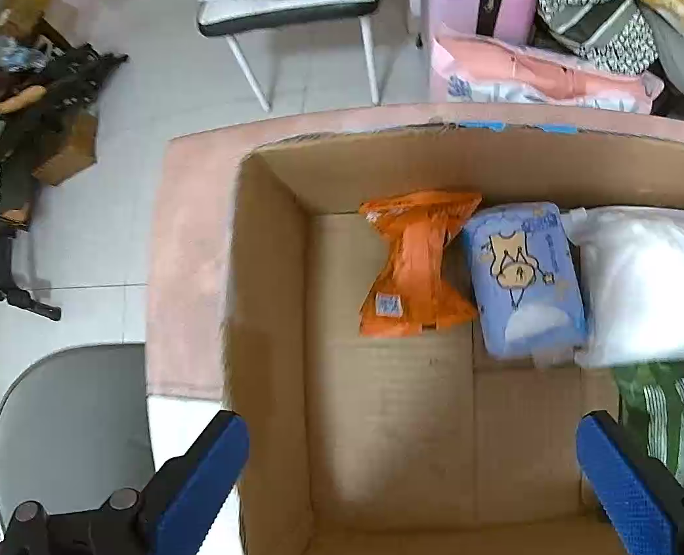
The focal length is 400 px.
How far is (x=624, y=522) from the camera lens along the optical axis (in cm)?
6.1

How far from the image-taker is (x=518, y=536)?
0.22 m

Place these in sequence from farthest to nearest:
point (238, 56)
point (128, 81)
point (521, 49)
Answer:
point (128, 81), point (238, 56), point (521, 49)

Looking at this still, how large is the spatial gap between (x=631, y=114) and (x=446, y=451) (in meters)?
0.34

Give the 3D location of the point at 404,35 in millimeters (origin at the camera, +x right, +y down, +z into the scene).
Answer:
(176, -812, 1157)

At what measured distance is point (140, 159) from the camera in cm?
128.9

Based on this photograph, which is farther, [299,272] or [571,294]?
[299,272]

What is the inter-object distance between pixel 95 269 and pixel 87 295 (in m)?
0.10

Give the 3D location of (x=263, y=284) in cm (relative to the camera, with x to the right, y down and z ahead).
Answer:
(-4.6, 0.4, 23.3)

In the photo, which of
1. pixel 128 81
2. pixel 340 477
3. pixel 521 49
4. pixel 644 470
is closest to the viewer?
pixel 644 470

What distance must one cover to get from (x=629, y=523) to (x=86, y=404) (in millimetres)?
390

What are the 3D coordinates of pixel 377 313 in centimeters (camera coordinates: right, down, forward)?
(2.3, 2.3, 25.7)

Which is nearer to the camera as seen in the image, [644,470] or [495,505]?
[644,470]

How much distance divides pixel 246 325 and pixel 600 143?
0.719ft

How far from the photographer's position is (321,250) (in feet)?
0.99

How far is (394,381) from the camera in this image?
27.8 centimetres

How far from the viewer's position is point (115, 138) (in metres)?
1.34

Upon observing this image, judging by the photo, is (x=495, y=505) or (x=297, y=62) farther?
(x=297, y=62)

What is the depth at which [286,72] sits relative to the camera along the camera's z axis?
1.22m

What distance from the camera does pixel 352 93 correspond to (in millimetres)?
1155

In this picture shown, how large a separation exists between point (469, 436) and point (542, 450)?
58 mm

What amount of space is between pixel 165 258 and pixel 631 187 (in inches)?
15.01

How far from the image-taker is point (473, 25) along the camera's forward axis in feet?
2.33
